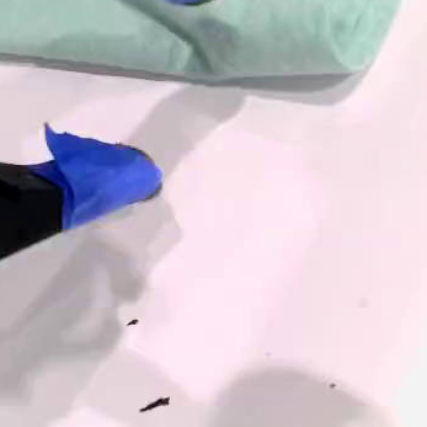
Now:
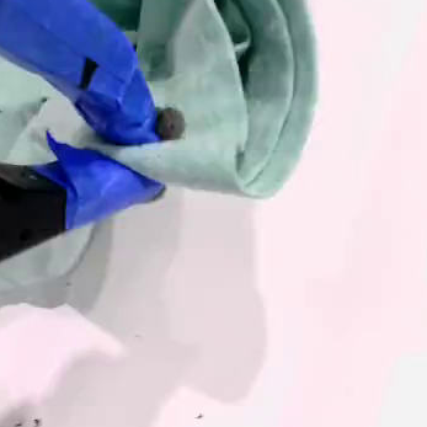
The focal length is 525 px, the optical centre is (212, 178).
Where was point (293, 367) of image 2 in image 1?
[251, 331]
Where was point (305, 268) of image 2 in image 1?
[284, 206]
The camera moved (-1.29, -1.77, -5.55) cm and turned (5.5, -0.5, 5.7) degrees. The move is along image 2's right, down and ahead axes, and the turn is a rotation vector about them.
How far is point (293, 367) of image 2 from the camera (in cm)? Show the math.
Match in image 1: (251, 331)
Lens distortion: too large to triangulate
Estimated depth ~ 20.0 cm
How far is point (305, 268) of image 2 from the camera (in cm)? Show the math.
Match in image 1: (284, 206)
Lens distortion: too large to triangulate
Estimated depth ~ 21.0 cm
